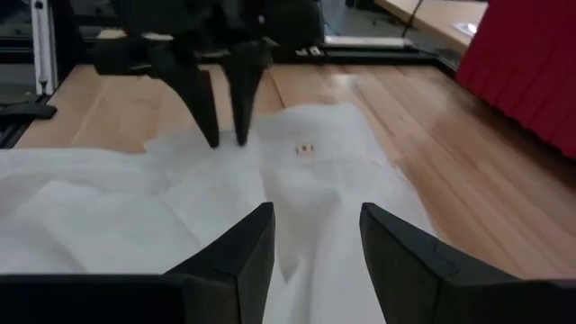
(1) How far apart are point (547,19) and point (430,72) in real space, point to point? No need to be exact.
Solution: 26cm.
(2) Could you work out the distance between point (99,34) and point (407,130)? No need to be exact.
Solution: 56cm.
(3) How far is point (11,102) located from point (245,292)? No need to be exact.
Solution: 50cm.
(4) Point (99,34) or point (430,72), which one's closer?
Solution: Point (99,34).
